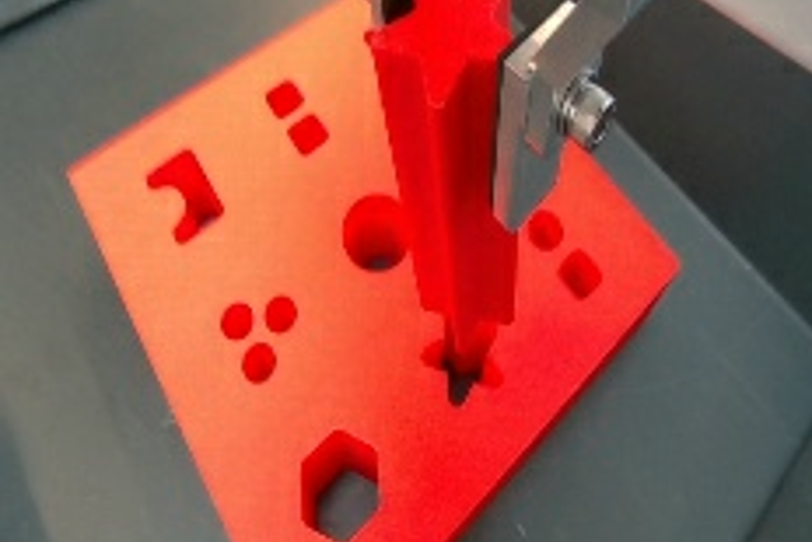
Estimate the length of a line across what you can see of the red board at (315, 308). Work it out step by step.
Physical size ~ 24.0 cm
Endpoints: (122, 138), (506, 475)
Size in the image = sqrt((506 - 122)**2 + (475 - 138)**2) = 511 px
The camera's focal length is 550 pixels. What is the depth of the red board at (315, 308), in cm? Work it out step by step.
Depth = focal length * physical size / size in the image = 550 * 24.0 / 511 = 25.8 cm
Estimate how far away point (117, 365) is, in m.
0.296
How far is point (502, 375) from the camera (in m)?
0.255
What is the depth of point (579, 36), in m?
0.109
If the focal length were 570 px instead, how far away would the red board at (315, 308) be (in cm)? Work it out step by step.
Depth = focal length * physical size / size in the image = 570 * 24.0 / 511 = 26.8 cm
